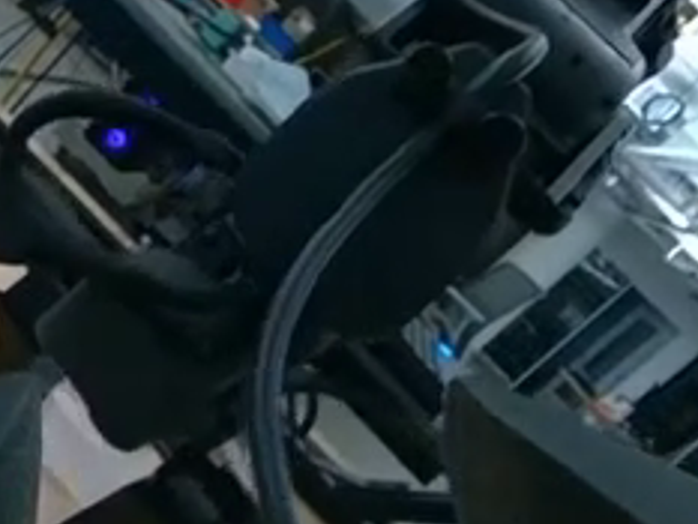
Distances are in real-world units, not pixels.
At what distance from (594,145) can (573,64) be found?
2.7 cm

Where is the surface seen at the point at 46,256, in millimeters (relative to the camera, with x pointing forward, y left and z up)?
(321, 104, 2)

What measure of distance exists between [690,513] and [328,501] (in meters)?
0.710

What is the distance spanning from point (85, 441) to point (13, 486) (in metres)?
0.443

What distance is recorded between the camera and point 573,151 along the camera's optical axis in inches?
12.89

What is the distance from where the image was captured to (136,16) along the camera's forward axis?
1.112 meters

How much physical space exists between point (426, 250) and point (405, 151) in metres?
0.026

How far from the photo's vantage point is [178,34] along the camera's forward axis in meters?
1.161

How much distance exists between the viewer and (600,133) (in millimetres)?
336

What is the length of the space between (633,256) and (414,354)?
4.079 metres

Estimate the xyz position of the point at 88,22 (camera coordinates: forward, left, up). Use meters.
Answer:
(1.133, 0.315, 0.290)

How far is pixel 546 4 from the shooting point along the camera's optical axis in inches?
13.24

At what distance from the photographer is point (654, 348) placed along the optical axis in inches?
188.14

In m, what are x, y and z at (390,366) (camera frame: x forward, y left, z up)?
(1.081, -0.039, -0.113)

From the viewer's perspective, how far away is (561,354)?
475.9cm

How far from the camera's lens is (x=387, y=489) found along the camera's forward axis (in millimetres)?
797

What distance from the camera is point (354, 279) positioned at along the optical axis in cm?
26.3
